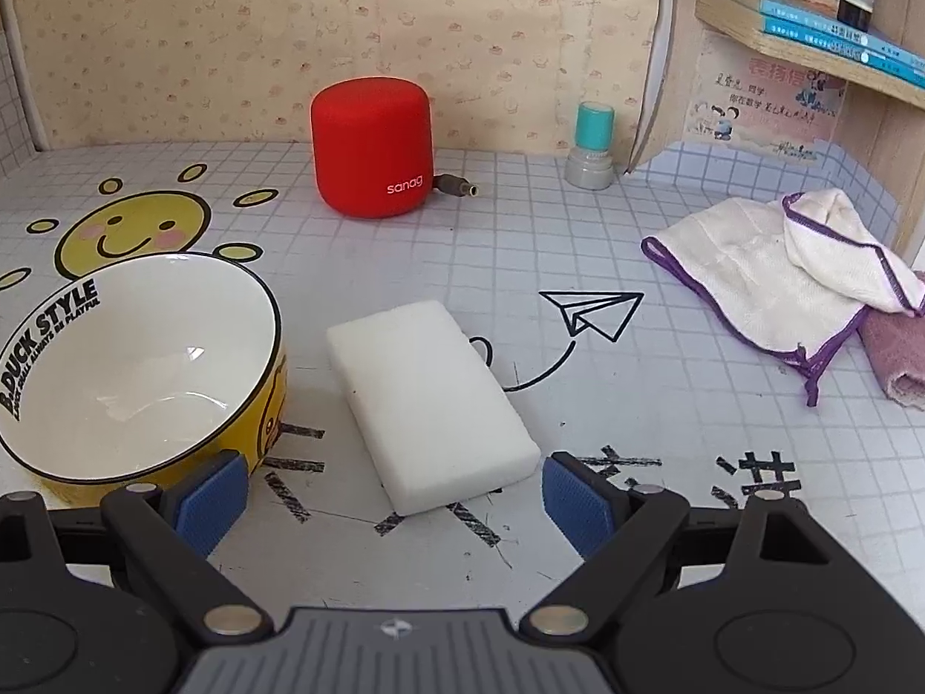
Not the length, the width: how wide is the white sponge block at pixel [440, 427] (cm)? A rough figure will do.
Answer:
Approx. 6 centimetres
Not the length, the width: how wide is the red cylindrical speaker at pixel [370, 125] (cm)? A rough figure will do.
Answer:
Approx. 8 centimetres
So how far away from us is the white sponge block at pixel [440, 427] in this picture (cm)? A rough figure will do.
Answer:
Approx. 21 centimetres
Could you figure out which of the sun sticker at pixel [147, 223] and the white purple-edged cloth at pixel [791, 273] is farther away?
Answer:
The sun sticker
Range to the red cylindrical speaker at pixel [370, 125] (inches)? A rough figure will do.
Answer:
Approx. 12 inches
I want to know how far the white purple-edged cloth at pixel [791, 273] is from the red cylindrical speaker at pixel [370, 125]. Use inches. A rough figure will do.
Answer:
Approx. 11 inches
